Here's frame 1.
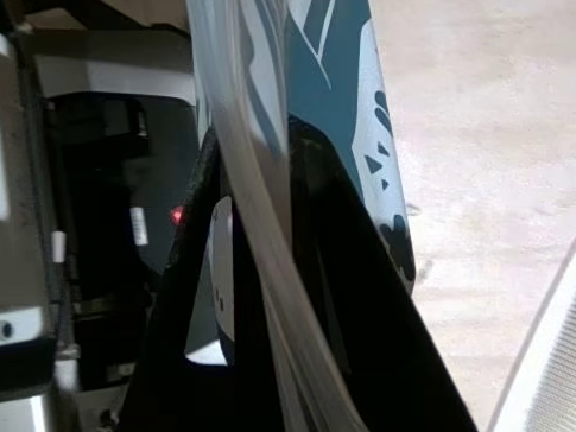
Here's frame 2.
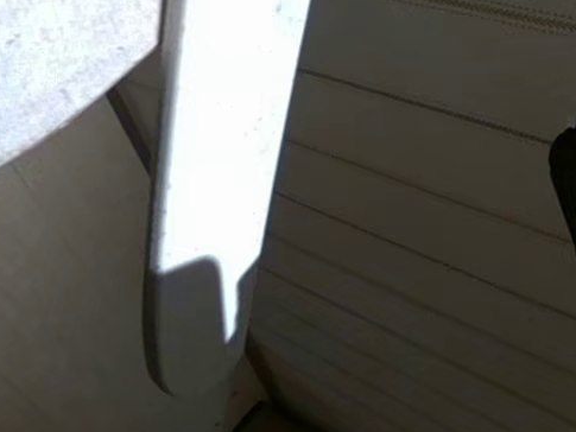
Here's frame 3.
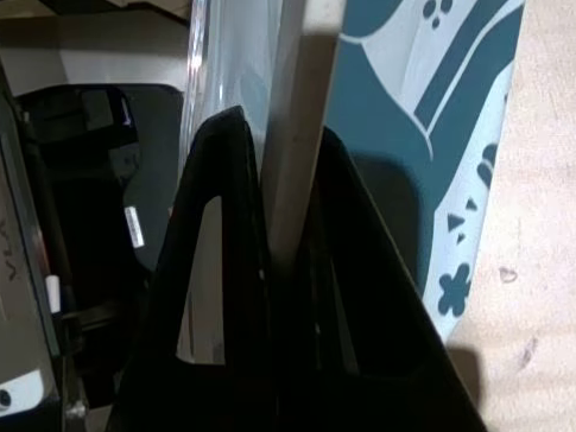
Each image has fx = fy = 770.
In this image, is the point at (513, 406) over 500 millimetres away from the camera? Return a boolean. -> False
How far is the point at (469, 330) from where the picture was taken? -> About 243 millimetres
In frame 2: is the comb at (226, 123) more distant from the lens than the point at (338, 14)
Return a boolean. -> False
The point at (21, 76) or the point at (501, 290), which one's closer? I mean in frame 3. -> The point at (501, 290)
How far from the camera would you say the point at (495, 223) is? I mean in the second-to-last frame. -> About 781 millimetres
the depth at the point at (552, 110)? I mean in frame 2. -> About 615 millimetres
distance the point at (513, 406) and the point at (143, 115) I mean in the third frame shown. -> About 589 millimetres
